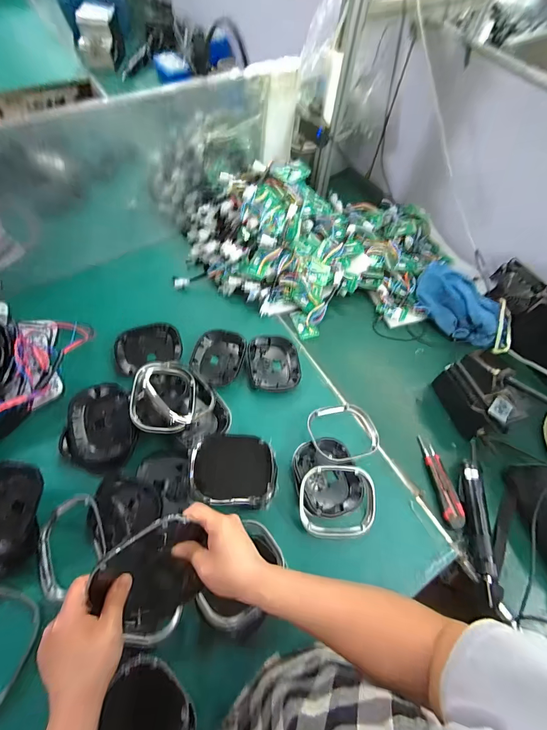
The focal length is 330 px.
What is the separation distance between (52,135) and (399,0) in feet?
2.538

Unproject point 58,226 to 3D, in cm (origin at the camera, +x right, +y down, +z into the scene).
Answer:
(-58.0, -37.4, 88.2)

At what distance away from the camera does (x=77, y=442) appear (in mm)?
617

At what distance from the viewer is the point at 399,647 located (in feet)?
1.028

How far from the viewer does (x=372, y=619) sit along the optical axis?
0.333 metres

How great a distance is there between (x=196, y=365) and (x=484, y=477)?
0.643 metres

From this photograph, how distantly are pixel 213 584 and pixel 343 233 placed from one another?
0.837 metres

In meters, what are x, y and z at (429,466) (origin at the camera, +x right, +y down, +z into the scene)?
(0.322, 0.209, 0.675)

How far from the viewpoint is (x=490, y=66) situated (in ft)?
2.399

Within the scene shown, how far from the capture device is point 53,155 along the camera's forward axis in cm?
65.8

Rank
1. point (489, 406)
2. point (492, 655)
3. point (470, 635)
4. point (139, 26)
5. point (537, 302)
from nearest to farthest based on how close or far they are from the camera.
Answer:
point (492, 655) → point (470, 635) → point (489, 406) → point (537, 302) → point (139, 26)

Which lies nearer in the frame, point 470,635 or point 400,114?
point 470,635

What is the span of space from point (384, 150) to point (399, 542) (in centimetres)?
109.5

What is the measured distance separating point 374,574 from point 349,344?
1.785ft

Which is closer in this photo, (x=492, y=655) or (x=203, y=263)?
(x=492, y=655)

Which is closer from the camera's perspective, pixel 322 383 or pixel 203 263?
pixel 322 383

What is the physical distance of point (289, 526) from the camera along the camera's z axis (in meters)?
0.597

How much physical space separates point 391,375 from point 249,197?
1.876 feet

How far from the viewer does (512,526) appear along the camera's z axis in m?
0.640

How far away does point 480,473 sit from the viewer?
0.653 metres

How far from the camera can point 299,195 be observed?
0.785 metres

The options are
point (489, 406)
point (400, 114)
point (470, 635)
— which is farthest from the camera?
point (400, 114)

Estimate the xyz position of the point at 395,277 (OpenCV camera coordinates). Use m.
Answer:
(0.325, -0.232, 0.869)
